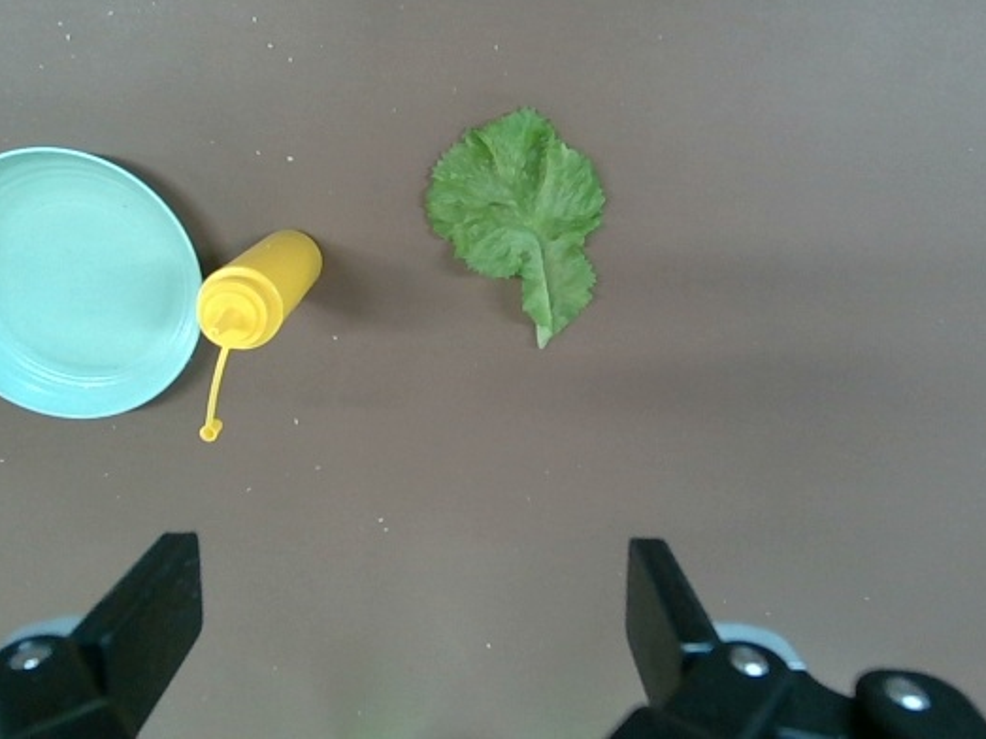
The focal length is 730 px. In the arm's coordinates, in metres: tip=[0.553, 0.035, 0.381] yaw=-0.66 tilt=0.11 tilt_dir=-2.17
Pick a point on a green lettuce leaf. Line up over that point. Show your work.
Green lettuce leaf: at (515, 200)
Spot straight below the gripper: (444, 256)
Error right in the picture ~ 0.052 m
Error up in the picture ~ 0.041 m
Picture right, in the arm's axes = (cos(yaw), sin(yaw)) = (cos(-0.66), sin(-0.66)) = (0.790, -0.613)
Picture up, in the arm's axes = (-sin(yaw), cos(yaw)) = (0.613, 0.790)
Move = error right * picture right + error up * picture up = 0.052 * (0.790, -0.613) + 0.041 * (0.613, 0.790) = (0.066, 0.001) m
Goal = tip + move = (0.553, 0.035) + (0.066, 0.001) = (0.619, 0.036) m
Length of the move = sqrt(0.066**2 + 0.001**2) = 0.066 m
Already lined up (within 0.02 m)? 0.066 >= 0.02, so no
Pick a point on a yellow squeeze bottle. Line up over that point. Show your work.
Yellow squeeze bottle: at (247, 296)
Spot straight below the gripper: (444, 256)
Error right in the picture ~ -0.102 m
Error up in the picture ~ 0.007 m, ignoring height (the point only appears below the landing spot because of the viewpoint)
Picture right, in the arm's axes = (cos(yaw), sin(yaw)) = (cos(-0.66), sin(-0.66)) = (0.790, -0.613)
Picture up, in the arm's axes = (-sin(yaw), cos(yaw)) = (0.613, 0.790)
Move = error right * picture right + error up * picture up = -0.102 * (0.790, -0.613) + 0.007 * (0.613, 0.790) = (-0.076, 0.068) m
Goal = tip + move = (0.553, 0.035) + (-0.076, 0.068) = (0.477, 0.103) m
Length of the move = sqrt((-0.076)**2 + 0.068**2) = 0.102 m
Already lined up (within 0.02 m)? 0.102 >= 0.02, so no
